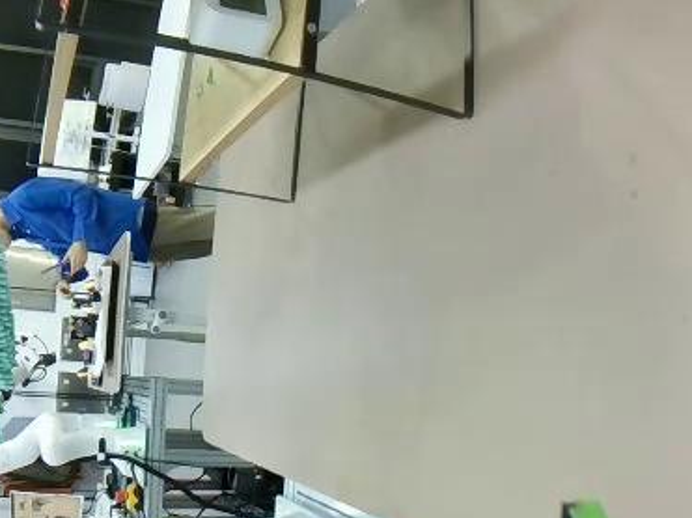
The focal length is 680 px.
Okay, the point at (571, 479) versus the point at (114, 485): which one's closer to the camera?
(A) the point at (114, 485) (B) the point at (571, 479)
B
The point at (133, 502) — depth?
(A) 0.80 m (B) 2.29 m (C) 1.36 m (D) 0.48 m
B
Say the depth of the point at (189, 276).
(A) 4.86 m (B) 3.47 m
A
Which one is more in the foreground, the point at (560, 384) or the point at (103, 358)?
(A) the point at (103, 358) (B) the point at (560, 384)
B
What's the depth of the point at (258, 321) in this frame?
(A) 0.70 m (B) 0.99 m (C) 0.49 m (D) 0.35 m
B
